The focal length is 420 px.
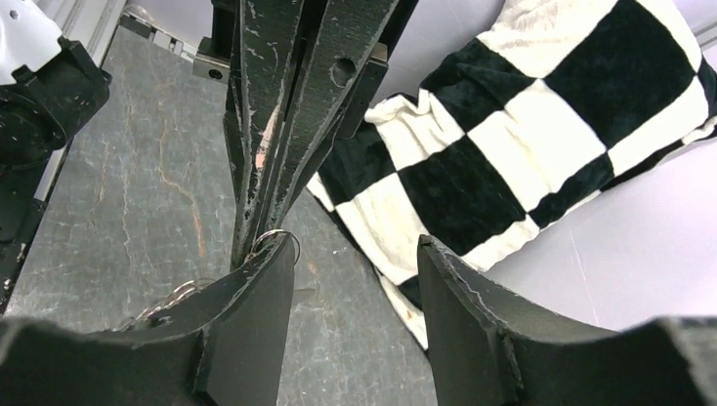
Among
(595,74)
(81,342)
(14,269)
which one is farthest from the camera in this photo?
(595,74)

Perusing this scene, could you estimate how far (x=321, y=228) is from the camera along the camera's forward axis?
0.671 meters

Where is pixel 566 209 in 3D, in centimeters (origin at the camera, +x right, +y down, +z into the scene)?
(33.3, 1.0, 67.3)

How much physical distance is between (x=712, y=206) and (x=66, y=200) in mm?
852

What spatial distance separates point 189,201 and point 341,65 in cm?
44.5

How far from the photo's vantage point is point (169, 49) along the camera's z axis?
2.071 ft

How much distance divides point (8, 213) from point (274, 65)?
1.300 ft

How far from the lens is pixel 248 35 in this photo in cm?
13.2

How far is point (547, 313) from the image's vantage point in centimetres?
8.2

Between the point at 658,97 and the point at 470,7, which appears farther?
the point at 470,7

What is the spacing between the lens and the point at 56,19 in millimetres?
502

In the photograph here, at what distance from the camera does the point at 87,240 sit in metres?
0.438

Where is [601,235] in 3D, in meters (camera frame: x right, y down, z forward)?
(0.419, 0.056, 0.723)

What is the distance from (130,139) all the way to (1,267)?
0.195 m

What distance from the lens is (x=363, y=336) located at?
64.5 cm

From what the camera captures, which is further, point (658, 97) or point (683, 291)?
point (683, 291)

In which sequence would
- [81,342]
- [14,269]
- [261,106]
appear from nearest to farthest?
[81,342], [261,106], [14,269]

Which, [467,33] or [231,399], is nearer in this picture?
[231,399]

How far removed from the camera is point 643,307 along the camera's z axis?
64.7 cm

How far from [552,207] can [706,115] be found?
25.3 cm

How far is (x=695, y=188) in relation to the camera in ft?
2.107

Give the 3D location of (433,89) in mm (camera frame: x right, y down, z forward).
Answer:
(116, -176, 650)

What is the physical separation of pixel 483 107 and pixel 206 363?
0.595m
